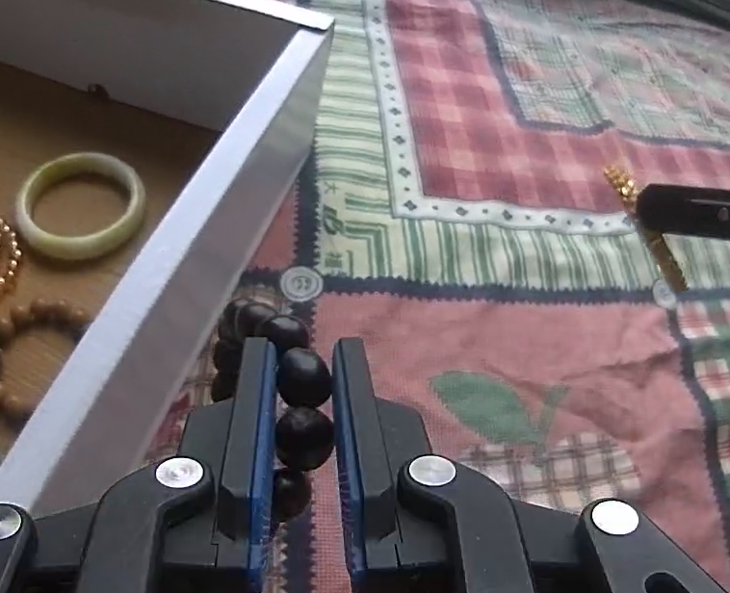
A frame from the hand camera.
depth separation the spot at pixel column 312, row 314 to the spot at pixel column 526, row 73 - 18 cm
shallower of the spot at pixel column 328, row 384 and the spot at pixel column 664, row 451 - The spot at pixel column 328, row 384
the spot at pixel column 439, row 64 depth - 48 cm
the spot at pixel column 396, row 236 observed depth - 36 cm
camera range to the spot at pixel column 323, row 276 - 33 cm
